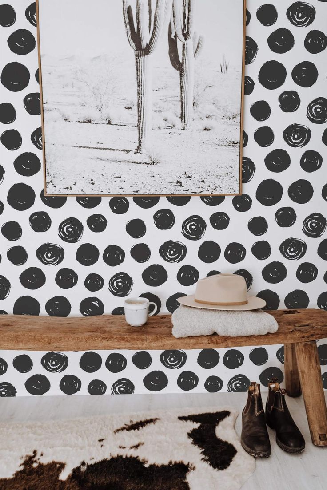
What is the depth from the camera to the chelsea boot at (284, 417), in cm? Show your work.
Edges: (269, 381), (300, 453)
Real size parallel to the image plane ≈ 35.6 cm
Apparent size = sqrt((300 - 269)^2 + (453 - 381)^2) = 78 px
Focal length ≈ 360 px
Distance from the camera = focal length * real size / apparent size = 360 * 35.6 / 78 = 164.3 cm
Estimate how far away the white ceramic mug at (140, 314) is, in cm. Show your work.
Edges: (124, 309), (156, 309)
Real size parallel to the image plane ≈ 15.5 cm
Apparent size = 156 - 124 = 32 px
Distance from the camera = focal length * real size / apparent size = 360 * 15.5 / 32 = 174.4 cm
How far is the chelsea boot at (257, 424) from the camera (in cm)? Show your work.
Edges: (250, 382), (264, 457)
Real size parallel to the image plane ≈ 34.0 cm
Apparent size = sqrt((264 - 250)^2 + (457 - 382)^2) = 76 px
Distance from the camera = focal length * real size / apparent size = 360 * 34.0 / 76 = 161.1 cm
